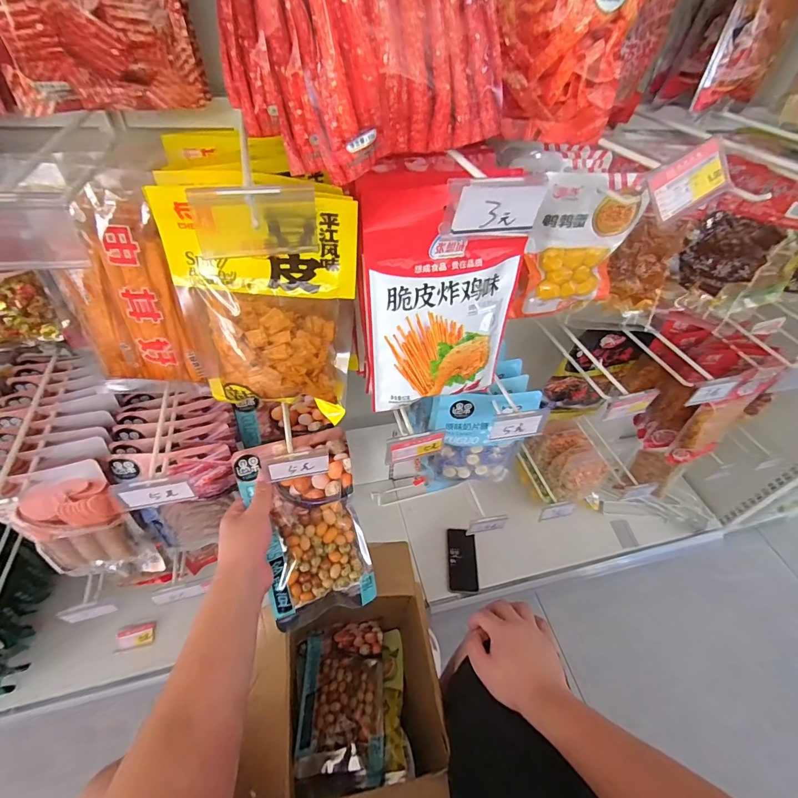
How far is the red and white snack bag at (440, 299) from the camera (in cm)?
43.9
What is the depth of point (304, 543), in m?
0.551
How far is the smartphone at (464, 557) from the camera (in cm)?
105.4
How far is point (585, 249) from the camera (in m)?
0.442
